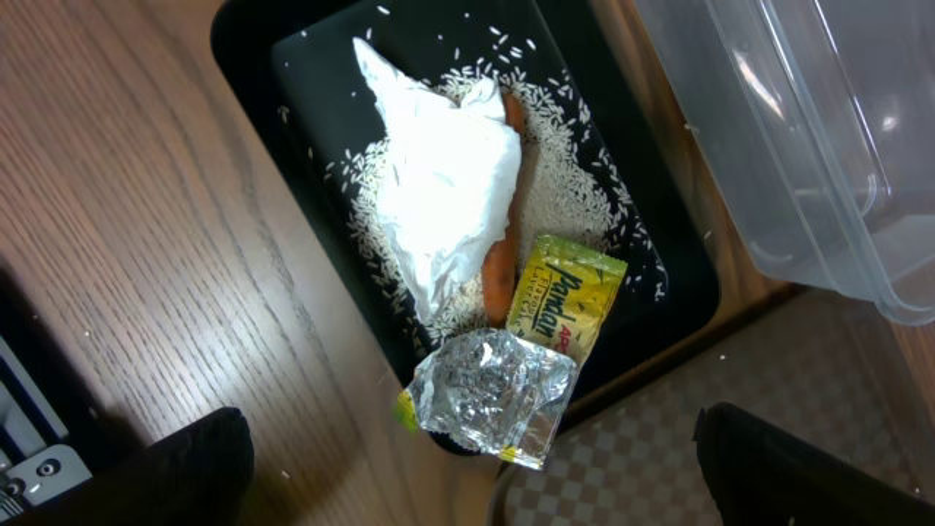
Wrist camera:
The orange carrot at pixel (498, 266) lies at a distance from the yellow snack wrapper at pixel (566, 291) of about 4.1 cm.
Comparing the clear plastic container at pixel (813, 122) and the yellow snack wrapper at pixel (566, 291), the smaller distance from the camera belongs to the clear plastic container.
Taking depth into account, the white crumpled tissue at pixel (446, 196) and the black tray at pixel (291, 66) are 12.1 cm apart.
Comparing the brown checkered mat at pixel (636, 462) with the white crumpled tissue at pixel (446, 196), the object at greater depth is the brown checkered mat.
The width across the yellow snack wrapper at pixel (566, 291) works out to 5.2 cm.
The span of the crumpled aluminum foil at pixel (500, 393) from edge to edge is 8.0 cm.
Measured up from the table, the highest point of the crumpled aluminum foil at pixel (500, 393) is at 6.1 cm.
